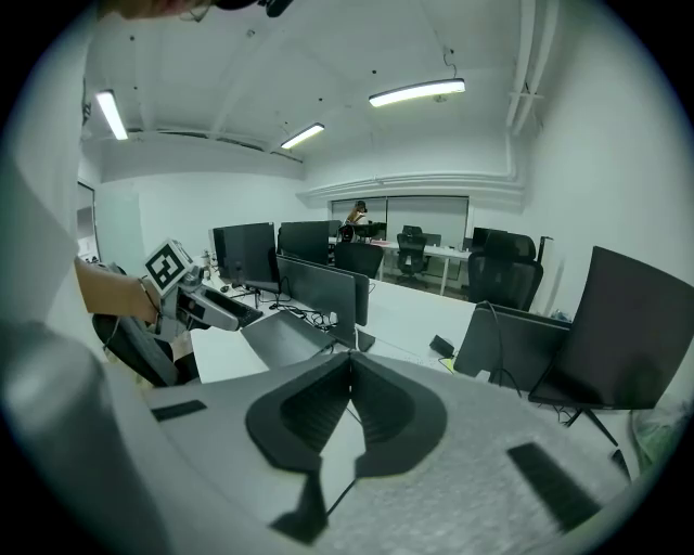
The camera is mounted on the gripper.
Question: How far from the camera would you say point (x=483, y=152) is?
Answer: 2.008 m

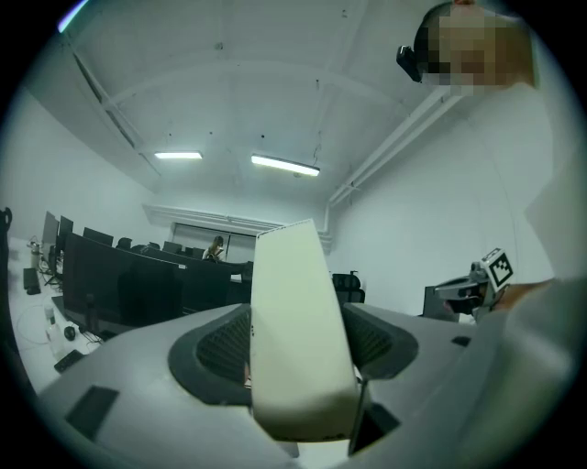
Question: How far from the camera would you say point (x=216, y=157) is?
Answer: 2.836 m

